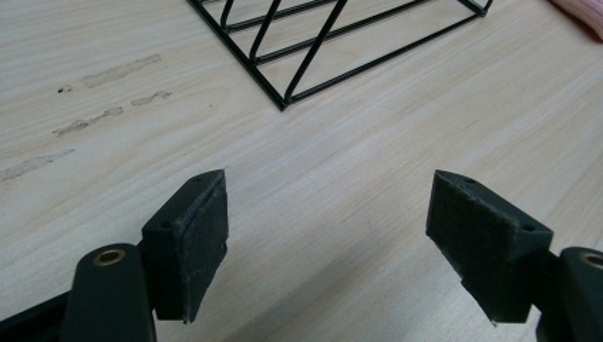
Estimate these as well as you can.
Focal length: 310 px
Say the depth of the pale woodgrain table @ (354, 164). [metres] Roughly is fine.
Looks like 0.15 m.
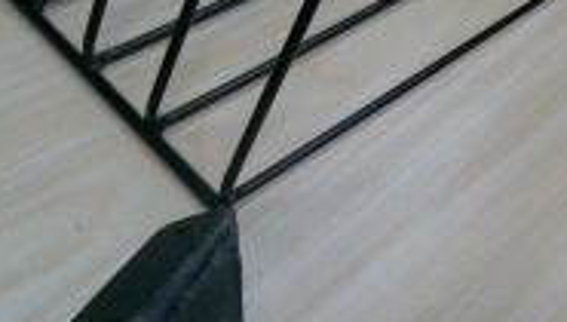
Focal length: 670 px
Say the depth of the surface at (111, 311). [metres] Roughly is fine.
Looks like 0.07 m.
